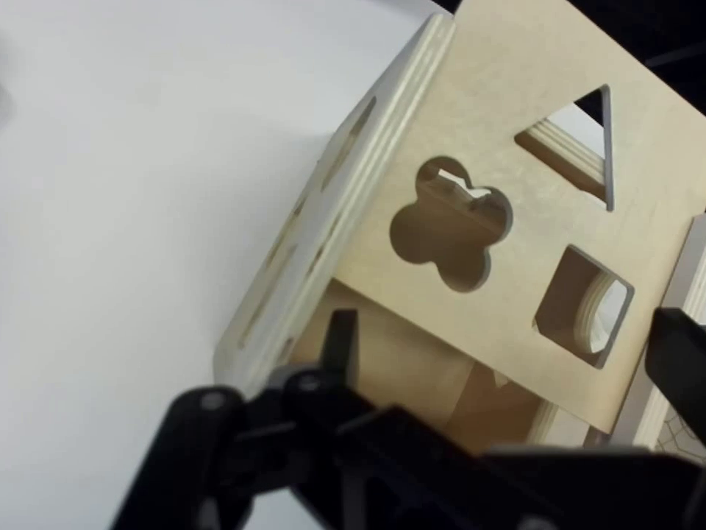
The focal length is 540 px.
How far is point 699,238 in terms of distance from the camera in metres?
0.18

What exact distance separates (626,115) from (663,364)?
0.292 feet

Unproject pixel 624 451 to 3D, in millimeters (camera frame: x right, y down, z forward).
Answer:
(49, 34, 94)

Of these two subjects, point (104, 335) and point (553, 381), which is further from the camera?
point (104, 335)

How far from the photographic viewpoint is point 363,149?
0.512 ft

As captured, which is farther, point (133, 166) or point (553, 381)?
point (133, 166)

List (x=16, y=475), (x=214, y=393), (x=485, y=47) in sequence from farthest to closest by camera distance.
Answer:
(x=16, y=475), (x=485, y=47), (x=214, y=393)

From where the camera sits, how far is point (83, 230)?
0.26 metres

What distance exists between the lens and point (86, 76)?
264mm

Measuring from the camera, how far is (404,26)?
1.003 ft

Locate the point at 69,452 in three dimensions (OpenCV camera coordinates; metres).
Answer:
(-0.127, 0.084, 0.255)

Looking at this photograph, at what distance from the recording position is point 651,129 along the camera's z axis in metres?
0.18

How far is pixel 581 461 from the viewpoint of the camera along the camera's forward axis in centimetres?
9.2

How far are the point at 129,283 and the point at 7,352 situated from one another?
2.21 inches

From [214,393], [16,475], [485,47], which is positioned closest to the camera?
[214,393]

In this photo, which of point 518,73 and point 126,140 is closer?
point 518,73

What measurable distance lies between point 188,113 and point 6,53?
78 millimetres

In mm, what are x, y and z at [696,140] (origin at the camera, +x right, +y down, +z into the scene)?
(127, -46, 189)

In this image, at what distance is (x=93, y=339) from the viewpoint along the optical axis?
259 mm

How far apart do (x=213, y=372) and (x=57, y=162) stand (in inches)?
4.67

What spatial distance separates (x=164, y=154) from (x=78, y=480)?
0.15m

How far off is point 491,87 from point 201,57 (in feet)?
0.55

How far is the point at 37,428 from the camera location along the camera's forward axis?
25.2cm
